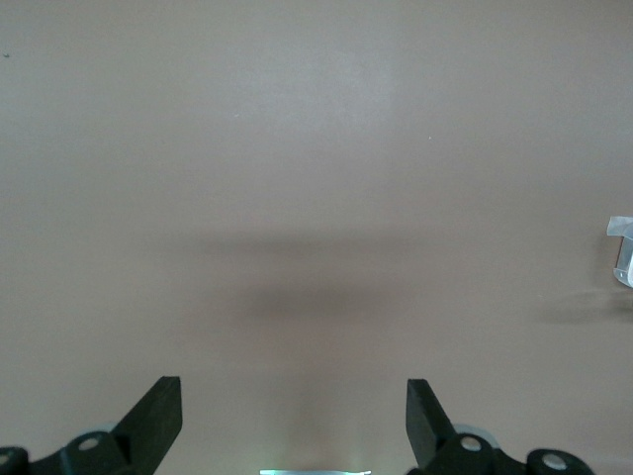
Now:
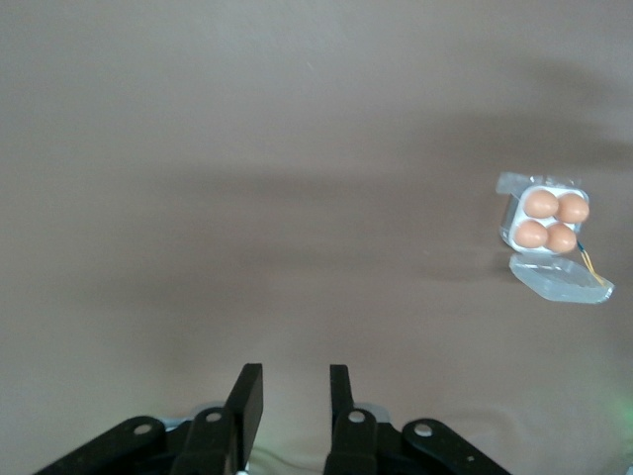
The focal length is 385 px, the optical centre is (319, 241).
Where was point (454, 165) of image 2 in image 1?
[563, 213]
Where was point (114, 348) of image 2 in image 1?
[251, 403]
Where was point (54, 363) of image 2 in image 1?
[198, 419]
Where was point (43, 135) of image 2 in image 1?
[206, 214]
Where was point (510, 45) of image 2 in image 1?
[607, 103]
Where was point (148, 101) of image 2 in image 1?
[293, 180]
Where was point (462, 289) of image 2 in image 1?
[582, 332]
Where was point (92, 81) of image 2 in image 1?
[248, 168]
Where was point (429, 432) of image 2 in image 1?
on the gripper
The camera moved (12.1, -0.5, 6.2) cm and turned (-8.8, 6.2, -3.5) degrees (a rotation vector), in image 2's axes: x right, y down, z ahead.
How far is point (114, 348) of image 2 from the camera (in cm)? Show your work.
In image 1: (251, 403)
Lens distortion: small
With the camera's turn undone = (251, 403) rotated by (8.8, -6.2, 3.5) degrees = (204, 335)
Disparity in x = 204 − 114 = 90 px
Pixels from centre = 204 − 319 = -115 px
Depth = (focal length × move right − pixels from centre × move ahead) / disparity = (385 × 12.1 − (-115) × 6.2) / 90 = (4658.5 − (-713)) / 90 = 5371.5 / 90 = 59.7 cm
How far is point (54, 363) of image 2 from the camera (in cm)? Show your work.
In image 1: (198, 419)
Lens distortion: small
With the camera's turn undone = (198, 419) rotated by (8.8, -6.2, 3.5) degrees = (150, 348)
Disparity in x = 150 − 54 = 96 px
Pixels from centre = 150 − 319 = -169 px
Depth = (focal length × move right − pixels from centre × move ahead) / disparity = (385 × 12.1 − (-169) × 6.2) / 96 = (4658.5 − (-1047.8)) / 96 = 5706.3 / 96 = 59.4 cm
